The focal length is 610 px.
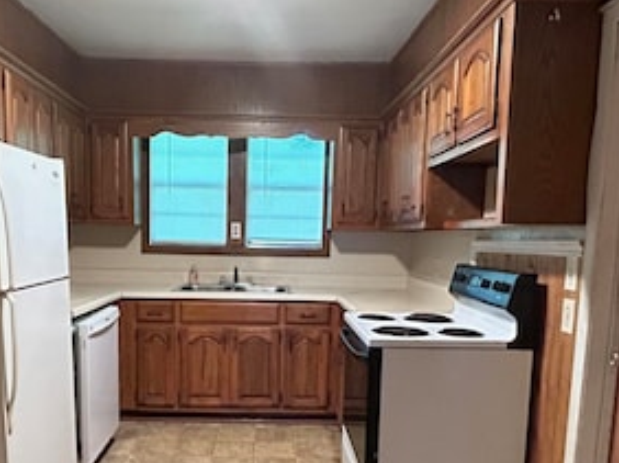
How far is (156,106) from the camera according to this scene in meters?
4.32

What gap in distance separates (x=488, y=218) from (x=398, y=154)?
1.58 meters

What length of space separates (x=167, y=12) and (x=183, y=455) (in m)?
2.49

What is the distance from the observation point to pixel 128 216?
4.35 meters

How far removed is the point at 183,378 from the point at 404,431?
203 centimetres

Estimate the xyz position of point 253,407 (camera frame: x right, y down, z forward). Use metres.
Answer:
(-0.40, 1.23, 4.07)

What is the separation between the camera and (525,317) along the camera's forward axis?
2487 mm

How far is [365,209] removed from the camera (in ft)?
14.6

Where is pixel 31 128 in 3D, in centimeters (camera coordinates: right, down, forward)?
(-151, -54, 329)

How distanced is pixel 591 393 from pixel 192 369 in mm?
2637

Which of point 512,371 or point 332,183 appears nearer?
point 512,371

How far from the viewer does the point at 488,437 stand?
8.11 feet

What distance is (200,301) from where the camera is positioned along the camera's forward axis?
4012 millimetres

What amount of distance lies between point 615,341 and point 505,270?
68 centimetres

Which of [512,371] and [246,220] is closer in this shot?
[512,371]

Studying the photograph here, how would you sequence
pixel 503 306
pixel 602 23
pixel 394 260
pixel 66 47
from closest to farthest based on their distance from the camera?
1. pixel 602 23
2. pixel 503 306
3. pixel 66 47
4. pixel 394 260

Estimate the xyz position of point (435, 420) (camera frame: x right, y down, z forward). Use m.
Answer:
(0.51, 0.79, 2.46)

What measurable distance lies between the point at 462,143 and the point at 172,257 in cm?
268

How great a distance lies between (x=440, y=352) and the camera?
2.47 meters

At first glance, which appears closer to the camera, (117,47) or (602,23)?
(602,23)

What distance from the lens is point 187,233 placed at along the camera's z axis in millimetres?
4662

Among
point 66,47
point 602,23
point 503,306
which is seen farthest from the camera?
point 66,47

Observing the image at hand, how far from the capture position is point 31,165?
246cm
